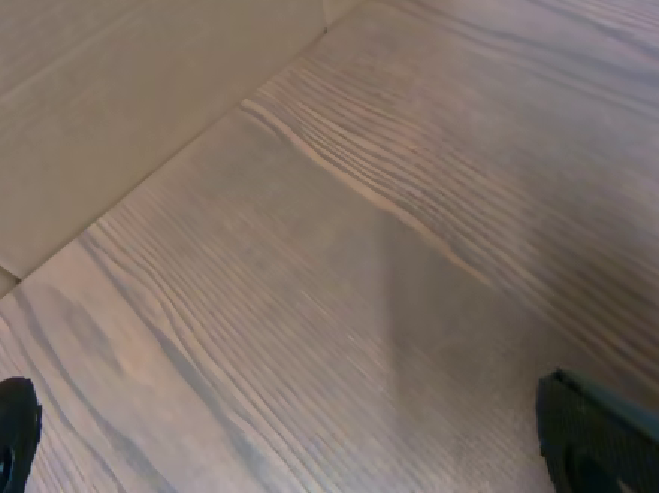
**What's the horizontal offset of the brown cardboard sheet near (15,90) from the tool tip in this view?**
About 19.5 centimetres to the left, I think.

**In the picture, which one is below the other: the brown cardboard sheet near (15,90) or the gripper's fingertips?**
The gripper's fingertips appear below the brown cardboard sheet near (15,90) in the picture.

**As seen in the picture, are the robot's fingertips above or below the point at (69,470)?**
In the picture, the robot's fingertips are above the point at (69,470).

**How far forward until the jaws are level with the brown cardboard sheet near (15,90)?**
Approx. 26.4 centimetres.

